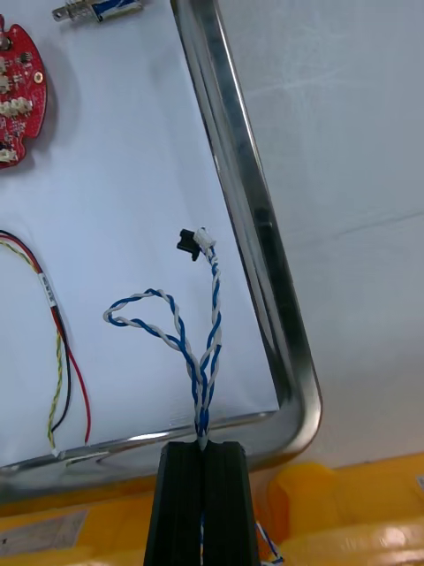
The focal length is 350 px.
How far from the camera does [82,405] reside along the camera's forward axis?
24.4cm

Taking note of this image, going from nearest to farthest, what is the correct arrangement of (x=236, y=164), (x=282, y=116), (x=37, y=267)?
1. (x=236, y=164)
2. (x=282, y=116)
3. (x=37, y=267)

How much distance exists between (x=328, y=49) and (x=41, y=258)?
0.220 m

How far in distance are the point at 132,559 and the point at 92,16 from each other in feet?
1.017

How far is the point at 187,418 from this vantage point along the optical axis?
23.7 centimetres

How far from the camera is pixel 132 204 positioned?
222mm

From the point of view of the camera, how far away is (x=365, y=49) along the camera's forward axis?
0.653 feet

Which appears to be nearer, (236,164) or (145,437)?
(236,164)

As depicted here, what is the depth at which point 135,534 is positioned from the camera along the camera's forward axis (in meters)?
0.203

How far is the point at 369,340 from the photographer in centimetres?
22.1

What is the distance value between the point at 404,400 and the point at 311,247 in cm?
11.7

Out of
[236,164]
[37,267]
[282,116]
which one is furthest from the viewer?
[37,267]

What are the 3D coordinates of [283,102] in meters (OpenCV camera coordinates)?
(0.048, -0.108, 0.207)

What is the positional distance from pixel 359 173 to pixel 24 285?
0.751ft

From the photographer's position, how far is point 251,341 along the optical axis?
0.226 metres

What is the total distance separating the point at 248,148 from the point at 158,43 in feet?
0.304

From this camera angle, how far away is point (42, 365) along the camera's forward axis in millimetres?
244

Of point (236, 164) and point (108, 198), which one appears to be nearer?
point (236, 164)

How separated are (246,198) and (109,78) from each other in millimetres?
117

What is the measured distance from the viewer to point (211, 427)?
9.09 inches

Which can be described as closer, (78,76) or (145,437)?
(78,76)

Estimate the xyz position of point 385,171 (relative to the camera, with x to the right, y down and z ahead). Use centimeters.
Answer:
(10.8, -6.7, 20.7)

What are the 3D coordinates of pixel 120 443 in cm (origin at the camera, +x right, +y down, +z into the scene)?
(-5.9, 11.2, 24.3)
